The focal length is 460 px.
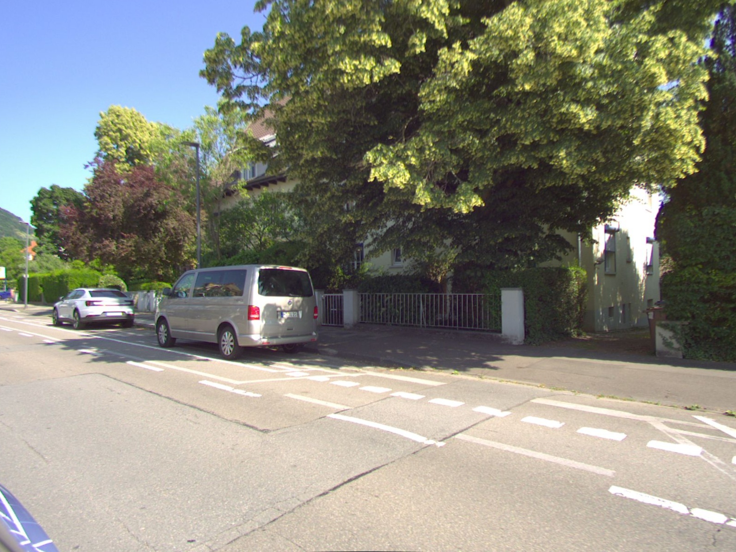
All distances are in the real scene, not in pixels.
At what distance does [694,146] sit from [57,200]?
196 feet

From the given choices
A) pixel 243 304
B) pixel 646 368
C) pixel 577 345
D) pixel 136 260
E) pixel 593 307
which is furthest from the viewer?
pixel 136 260

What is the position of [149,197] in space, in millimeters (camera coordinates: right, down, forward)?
(-11480, -4027, 24117)

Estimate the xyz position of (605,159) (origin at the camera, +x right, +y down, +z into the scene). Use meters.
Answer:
(4.24, -2.01, 8.16)

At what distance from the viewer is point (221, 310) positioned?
374 inches

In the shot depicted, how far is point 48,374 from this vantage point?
26.6 feet

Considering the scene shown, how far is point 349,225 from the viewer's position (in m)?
12.6

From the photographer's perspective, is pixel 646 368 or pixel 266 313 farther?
pixel 266 313

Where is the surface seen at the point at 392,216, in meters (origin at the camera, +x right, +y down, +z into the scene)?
(0.58, -1.35, 10.72)

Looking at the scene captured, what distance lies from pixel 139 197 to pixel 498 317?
2096 centimetres

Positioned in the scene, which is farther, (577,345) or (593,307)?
(593,307)

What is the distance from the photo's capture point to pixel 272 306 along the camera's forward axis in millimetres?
9173

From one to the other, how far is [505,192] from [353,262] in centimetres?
552

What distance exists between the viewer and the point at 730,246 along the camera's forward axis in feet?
25.5

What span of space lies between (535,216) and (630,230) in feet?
29.0

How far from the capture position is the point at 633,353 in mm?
9014

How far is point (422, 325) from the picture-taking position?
518 inches

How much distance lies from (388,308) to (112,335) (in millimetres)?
9545

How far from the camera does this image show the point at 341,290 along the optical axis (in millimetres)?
17123

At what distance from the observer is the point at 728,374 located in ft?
23.8

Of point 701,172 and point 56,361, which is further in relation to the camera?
point 56,361

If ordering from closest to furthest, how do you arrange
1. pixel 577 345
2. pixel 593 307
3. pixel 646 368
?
pixel 646 368 → pixel 577 345 → pixel 593 307

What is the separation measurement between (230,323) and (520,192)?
699cm
